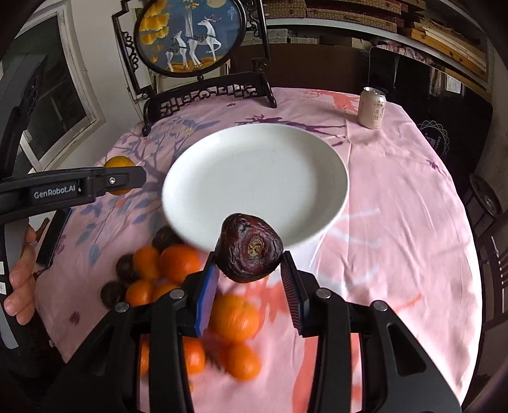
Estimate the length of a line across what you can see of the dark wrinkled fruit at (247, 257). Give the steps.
Actual span: about 4.3 cm
Edges: (242, 282), (257, 217)
Apparent span = sqrt((257 - 242)^2 + (282 - 217)^2) = 67 px
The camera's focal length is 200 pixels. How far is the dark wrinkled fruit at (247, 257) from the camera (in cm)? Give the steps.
Distance from the camera = focal length * actual span / apparent span = 200 * 4.3 / 67 = 12.8 cm
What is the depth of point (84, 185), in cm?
7.5
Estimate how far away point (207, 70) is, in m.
0.433
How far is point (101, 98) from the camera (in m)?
0.882
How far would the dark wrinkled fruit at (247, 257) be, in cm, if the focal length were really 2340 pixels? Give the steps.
Distance from the camera = focal length * actual span / apparent span = 2340 * 4.3 / 67 = 150.2 cm
